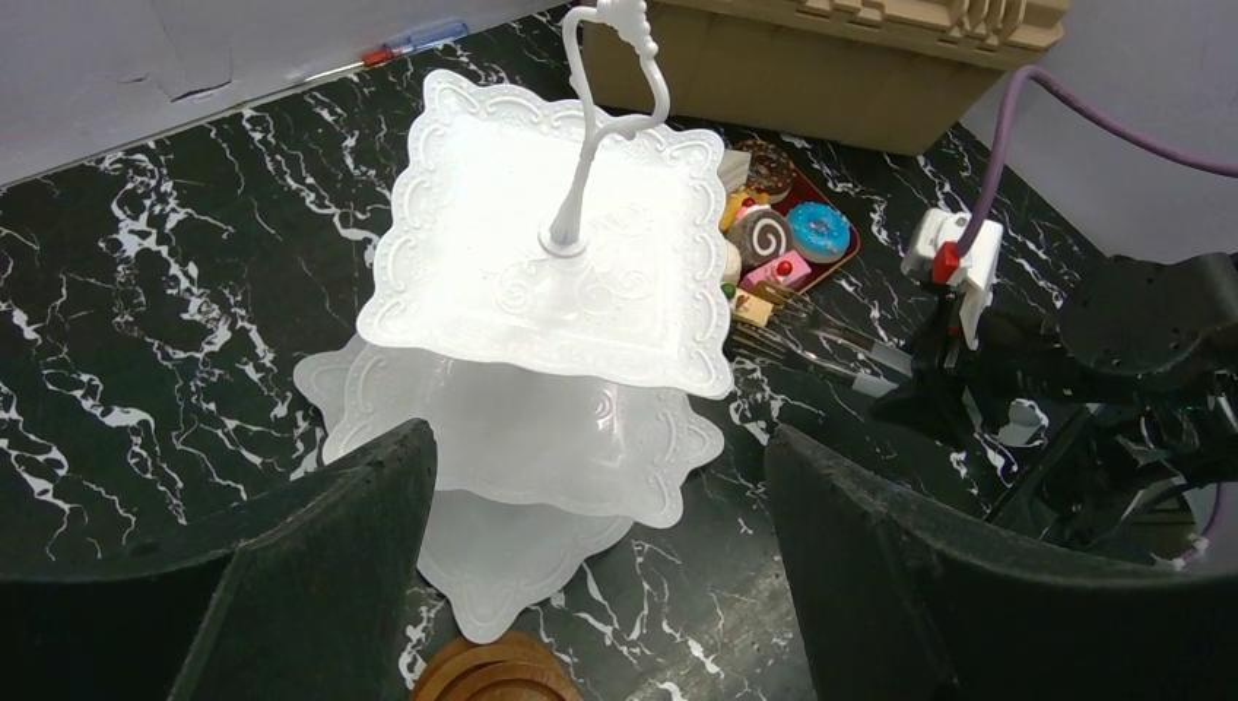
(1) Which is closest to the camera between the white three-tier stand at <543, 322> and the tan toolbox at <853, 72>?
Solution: The white three-tier stand
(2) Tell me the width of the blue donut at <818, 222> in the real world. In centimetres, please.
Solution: Around 5.7 centimetres
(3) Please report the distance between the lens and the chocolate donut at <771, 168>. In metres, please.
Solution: Around 0.636 metres
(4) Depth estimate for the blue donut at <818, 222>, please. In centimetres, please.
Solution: Around 59.1 centimetres
